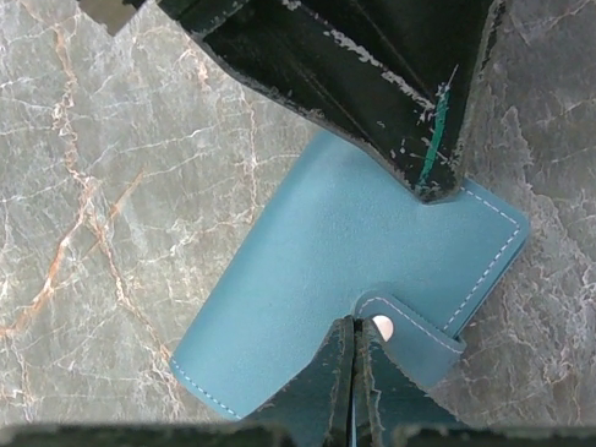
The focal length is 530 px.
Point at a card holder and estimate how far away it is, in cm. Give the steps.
Pixel: (360, 252)
Opposite edges: (249, 235), (452, 364)
Apparent span = √((452 - 249)² + (364 - 235)²) = 241 px
Physical span ≈ 7.5 cm
Distance from the camera = focal length × physical span / apparent span = 530 × 7.5 / 241 = 16.5 cm
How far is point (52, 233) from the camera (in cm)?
19.3
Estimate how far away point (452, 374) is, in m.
0.191
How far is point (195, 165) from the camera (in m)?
0.186
